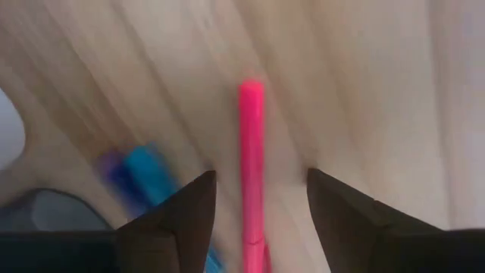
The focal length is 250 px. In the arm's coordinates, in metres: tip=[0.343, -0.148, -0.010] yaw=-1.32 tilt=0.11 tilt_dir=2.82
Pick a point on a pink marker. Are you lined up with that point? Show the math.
Pink marker: at (251, 152)
Spot straight below the gripper: (264, 179)
Gap right in the image ≈ -0.006 m
Gap up in the image ≈ 0.015 m
Image right, in the arm's axes = (cos(yaw), sin(yaw)) = (cos(-1.32), sin(-1.32)) = (0.248, -0.969)
Image up, in the arm's axes = (-sin(yaw), cos(yaw)) = (0.969, 0.248)
Move = gap right · image right + gap up · image up = -0.006 · (0.248, -0.969) + 0.015 · (0.969, 0.248) = (0.013, 0.010) m
Goal = tip + move = (0.343, -0.148) + (0.013, 0.010) = (0.356, -0.138) m
Distance to move = √(0.013² + 0.010²) = 0.016 m
Lined up (within 0.02 m)? 0.016 < 0.02, so yes
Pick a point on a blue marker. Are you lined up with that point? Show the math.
Blue marker: at (144, 178)
Spot straight below the gripper: (264, 179)
Gap right in the image ≈ -0.054 m
Gap up in the image ≈ 0.000 m
Image right, in the arm's axes = (cos(yaw), sin(yaw)) = (cos(-1.32), sin(-1.32)) = (0.248, -0.969)
Image up, in the arm's axes = (-sin(yaw), cos(yaw)) = (0.969, 0.248)
Move = gap right · image right + gap up · image up = -0.054 · (0.248, -0.969) + 0.000 · (0.969, 0.248) = (-0.013, 0.052) m
Goal = tip + move = (0.343, -0.148) + (-0.013, 0.052) = (0.330, -0.096) m
Distance to move = √((-0.013)² + 0.052²) = 0.054 m
Lined up (within 0.02 m)? 0.054 ≥ 0.02, so no
